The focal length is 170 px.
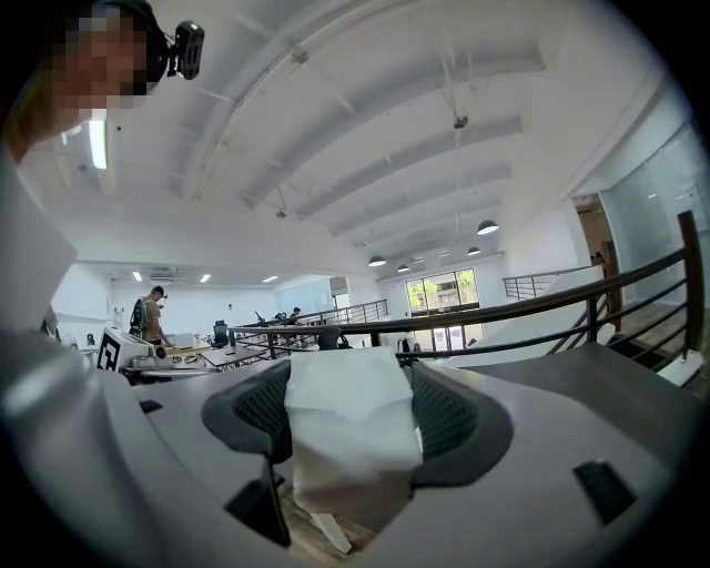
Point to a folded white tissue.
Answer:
[350, 437]

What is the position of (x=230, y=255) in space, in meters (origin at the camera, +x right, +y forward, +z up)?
(-2.614, 3.004, 0.588)

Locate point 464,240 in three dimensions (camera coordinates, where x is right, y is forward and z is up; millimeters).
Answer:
(4573, 6258, 1845)

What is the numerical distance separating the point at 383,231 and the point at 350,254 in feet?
5.019

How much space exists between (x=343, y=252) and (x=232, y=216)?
3.757 m

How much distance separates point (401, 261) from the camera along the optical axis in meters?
7.402

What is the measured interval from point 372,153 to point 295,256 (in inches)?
122.70

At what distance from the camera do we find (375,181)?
334.5 cm

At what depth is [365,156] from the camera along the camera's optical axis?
2842mm

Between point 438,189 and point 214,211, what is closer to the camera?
point 214,211

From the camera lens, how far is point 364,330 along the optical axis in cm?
114.0

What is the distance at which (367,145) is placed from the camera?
2.563 meters

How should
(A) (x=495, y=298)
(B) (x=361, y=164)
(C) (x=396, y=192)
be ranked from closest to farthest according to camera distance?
(B) (x=361, y=164)
(C) (x=396, y=192)
(A) (x=495, y=298)

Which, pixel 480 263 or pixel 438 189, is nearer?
pixel 438 189

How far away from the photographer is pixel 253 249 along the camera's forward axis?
3464 mm

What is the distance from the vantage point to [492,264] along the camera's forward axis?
5.721 metres

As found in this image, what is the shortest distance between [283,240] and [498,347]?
181.88 inches

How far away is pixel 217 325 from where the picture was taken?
4.558 metres
